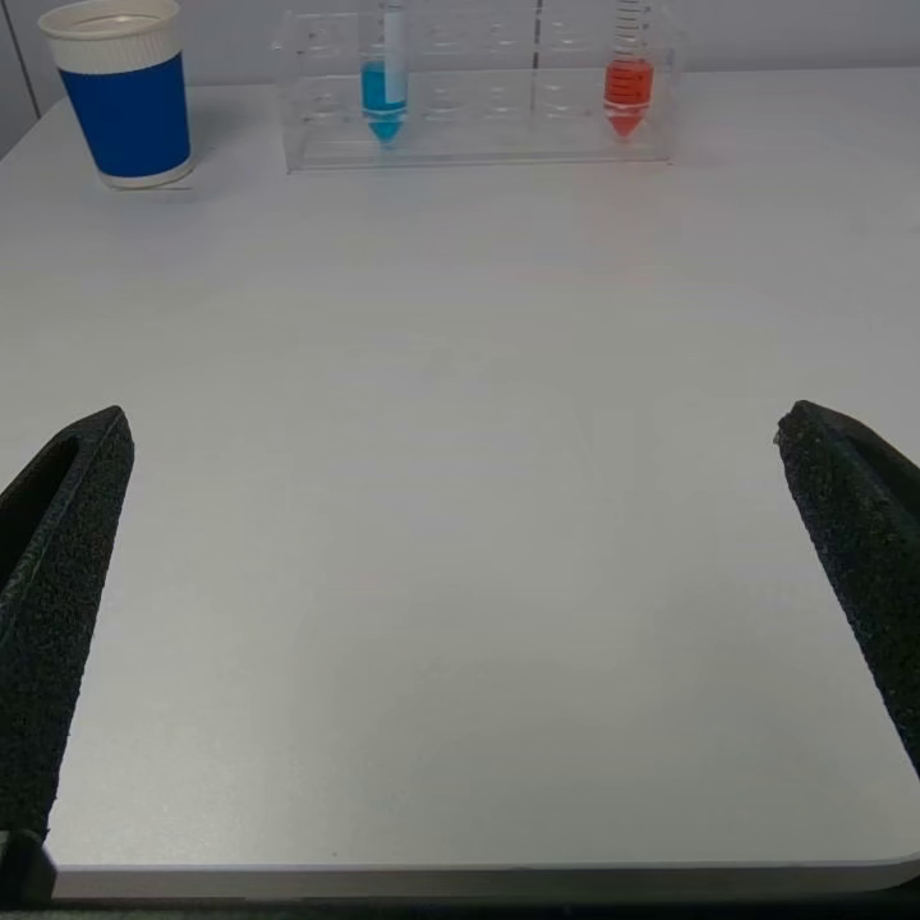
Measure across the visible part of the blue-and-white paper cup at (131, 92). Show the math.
True size ≈ 6.4 cm
Edge pixels: (69, 97), (183, 88)
Apparent size = √((183 − 69)² + (97 − 88)²) = 114 px
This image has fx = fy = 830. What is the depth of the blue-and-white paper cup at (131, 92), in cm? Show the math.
Distance from the camera = focal length × true size / apparent size = 830 × 6.4 / 114 = 46.6 cm
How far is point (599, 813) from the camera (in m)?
0.210
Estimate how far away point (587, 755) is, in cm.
22.2
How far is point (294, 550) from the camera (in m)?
0.281
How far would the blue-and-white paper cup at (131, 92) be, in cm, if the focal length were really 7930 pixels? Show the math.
Distance from the camera = focal length × true size / apparent size = 7930 × 6.4 / 114 = 445.2 cm
